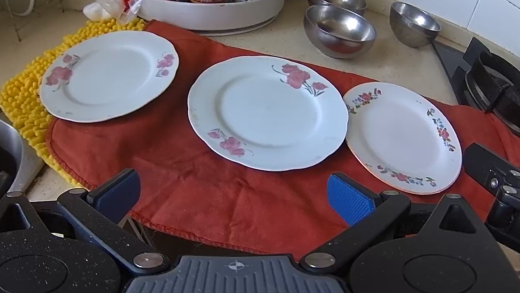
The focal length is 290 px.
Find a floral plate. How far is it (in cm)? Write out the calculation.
Location: (266, 113)
Edges: (189, 94), (346, 132)
Size in the image = √((346 − 189)² + (132 − 94)²) = 162 px
True size ≈ 17.7 cm
Distance = focal length × true size ÷ size in the image = 290 × 17.7 ÷ 162 = 31.7 cm
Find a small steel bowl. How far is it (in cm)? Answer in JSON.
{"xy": [415, 29], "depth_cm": 46.3}
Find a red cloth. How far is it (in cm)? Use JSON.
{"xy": [196, 196], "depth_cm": 24.9}
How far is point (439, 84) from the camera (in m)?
0.428
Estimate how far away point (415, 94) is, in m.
0.363
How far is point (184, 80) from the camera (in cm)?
34.4
